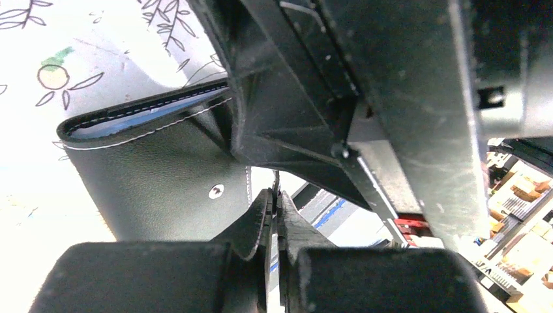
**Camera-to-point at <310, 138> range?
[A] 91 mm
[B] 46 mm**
A

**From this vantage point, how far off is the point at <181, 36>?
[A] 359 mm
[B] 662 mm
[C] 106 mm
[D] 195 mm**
C

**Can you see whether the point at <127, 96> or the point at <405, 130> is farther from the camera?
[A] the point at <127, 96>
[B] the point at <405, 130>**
A

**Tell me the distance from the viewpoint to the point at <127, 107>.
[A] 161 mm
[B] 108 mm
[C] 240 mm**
B

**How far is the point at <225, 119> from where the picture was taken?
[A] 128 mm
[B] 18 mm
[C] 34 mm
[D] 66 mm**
A

